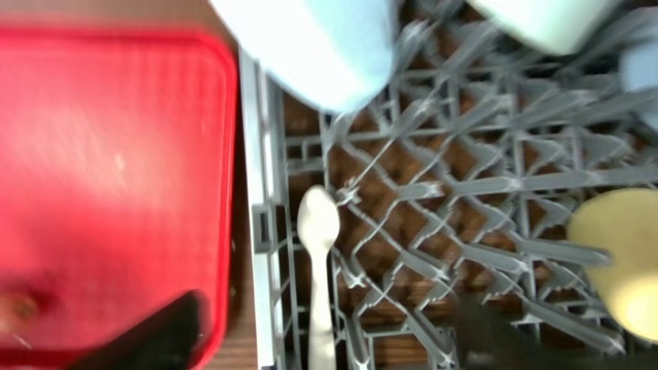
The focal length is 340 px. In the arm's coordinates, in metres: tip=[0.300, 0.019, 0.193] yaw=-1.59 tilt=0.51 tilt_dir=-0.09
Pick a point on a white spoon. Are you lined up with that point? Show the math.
White spoon: pixel (321, 268)
Where the gripper would land: (318, 245)
Gap right in the picture ≈ 0.003 m
Gap up in the picture ≈ -0.019 m
Picture right, in the arm's axes = (cos(yaw), sin(yaw)) = (cos(-1.59), sin(-1.59)) = (-0.019, -1.000)
Picture up, in the arm's axes = (-sin(yaw), cos(yaw)) = (1.000, -0.019)
Move = gap right × picture right + gap up × picture up = 0.003 × (-0.019, -1.000) + (-0.019) × (1.000, -0.019) = (-0.019, -0.003) m
Goal = tip + move = (0.300, 0.019) + (-0.019, -0.003) = (0.281, 0.016) m
Length of the move = √((-0.019)² + (-0.003)²) = 0.019 m
Lined up (within 0.02 m)? 0.019 < 0.02, so yes
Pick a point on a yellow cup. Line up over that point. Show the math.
Yellow cup: pixel (617, 261)
Where the gripper would land: (318, 245)
Gap right in the picture ≈ 0.189 m
Gap up in the picture ≈ -0.003 m
Picture right, in the arm's axes = (cos(yaw), sin(yaw)) = (cos(-1.59), sin(-1.59)) = (-0.019, -1.000)
Picture up, in the arm's axes = (-sin(yaw), cos(yaw)) = (1.000, -0.019)
Move = gap right × picture right + gap up × picture up = 0.189 × (-0.019, -1.000) + (-0.003) × (1.000, -0.019) = (-0.007, -0.189) m
Goal = tip + move = (0.300, 0.019) + (-0.007, -0.189) = (0.293, -0.170) m
Length of the move = √((-0.007)² + (-0.189)²) = 0.189 m
Lined up to begin with (within 0.02 m)? 0.189 ≥ 0.02, so no
